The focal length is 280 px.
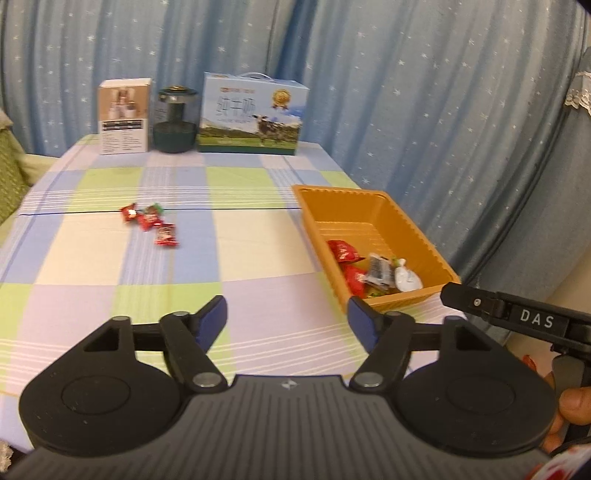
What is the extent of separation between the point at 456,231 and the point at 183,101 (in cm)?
118.3

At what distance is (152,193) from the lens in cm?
49.5

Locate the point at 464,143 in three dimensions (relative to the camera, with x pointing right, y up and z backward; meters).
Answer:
(0.724, 0.373, -0.931)

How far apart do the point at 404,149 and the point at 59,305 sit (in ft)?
3.624

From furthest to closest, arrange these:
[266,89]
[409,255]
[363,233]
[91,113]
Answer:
1. [91,113]
2. [266,89]
3. [363,233]
4. [409,255]

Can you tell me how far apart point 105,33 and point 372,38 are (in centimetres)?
96.7

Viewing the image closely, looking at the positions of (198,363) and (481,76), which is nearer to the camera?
(198,363)

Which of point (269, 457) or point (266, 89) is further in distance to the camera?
point (266, 89)

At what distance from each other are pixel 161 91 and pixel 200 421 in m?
0.707

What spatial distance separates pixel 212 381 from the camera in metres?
0.059

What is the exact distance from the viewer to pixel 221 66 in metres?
0.818

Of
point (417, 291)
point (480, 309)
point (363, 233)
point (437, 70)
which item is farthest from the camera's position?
point (437, 70)

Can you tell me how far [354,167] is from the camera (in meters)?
1.021

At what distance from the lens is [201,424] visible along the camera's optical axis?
44mm

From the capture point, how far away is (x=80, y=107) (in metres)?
0.806

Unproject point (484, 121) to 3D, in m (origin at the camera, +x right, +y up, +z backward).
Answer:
(0.794, 0.454, -0.843)

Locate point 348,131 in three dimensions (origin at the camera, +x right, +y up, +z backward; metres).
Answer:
(0.212, 0.364, -0.922)

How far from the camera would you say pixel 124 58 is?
2.380ft

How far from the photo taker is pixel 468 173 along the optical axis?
97.5cm

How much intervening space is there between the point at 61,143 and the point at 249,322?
128.4 centimetres

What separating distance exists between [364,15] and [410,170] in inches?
25.61

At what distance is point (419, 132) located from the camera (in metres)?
0.939

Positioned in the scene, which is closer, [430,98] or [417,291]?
[417,291]
